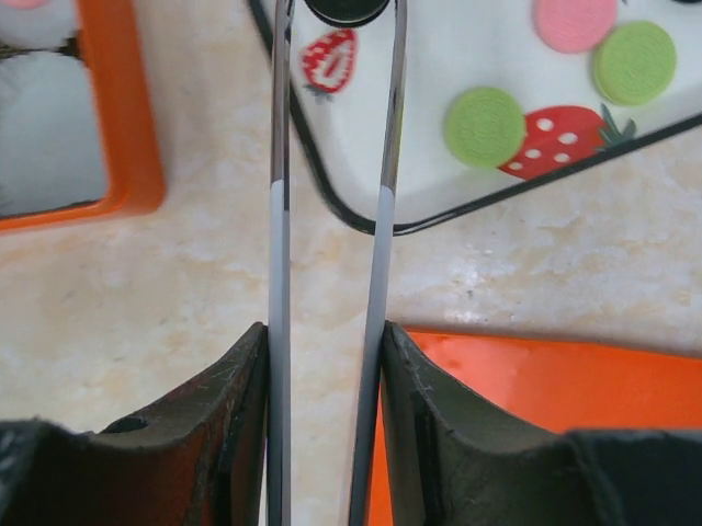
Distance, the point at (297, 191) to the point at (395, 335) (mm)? 172 mm
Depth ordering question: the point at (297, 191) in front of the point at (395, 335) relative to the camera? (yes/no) No
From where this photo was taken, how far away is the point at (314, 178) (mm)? 269 mm
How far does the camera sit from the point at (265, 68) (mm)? 276 mm
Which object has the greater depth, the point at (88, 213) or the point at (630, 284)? The point at (630, 284)
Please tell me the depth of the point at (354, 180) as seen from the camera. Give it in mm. 279 mm
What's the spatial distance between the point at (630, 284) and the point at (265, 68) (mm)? 252 mm
